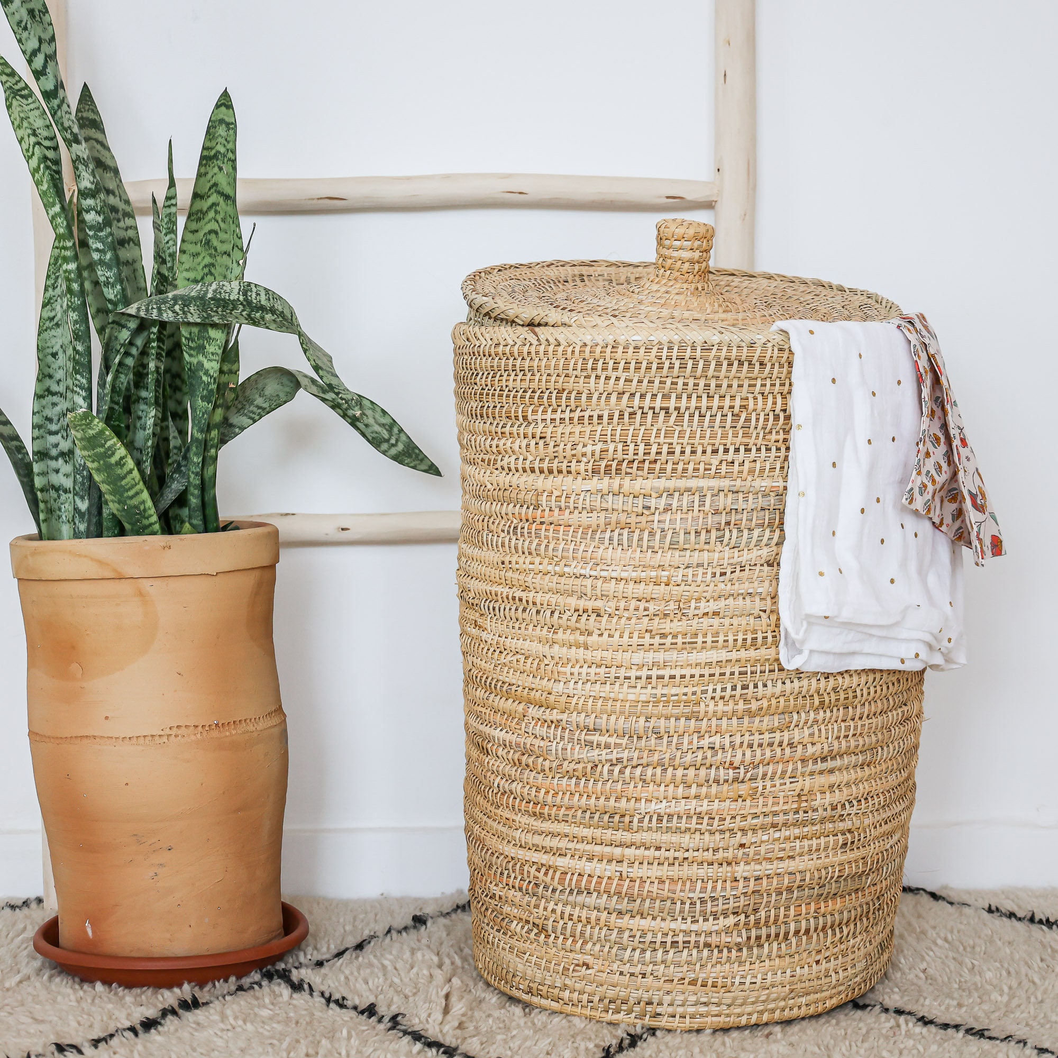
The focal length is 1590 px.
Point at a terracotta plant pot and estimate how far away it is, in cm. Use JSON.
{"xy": [156, 738], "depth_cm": 141.0}
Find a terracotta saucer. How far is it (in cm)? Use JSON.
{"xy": [170, 965], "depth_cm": 141.7}
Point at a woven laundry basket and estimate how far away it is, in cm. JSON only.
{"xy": [657, 658], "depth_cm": 131.5}
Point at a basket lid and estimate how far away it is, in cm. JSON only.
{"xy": [662, 292], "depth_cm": 139.0}
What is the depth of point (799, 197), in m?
1.68
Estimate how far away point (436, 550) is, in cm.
169.4
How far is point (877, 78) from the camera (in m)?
1.67
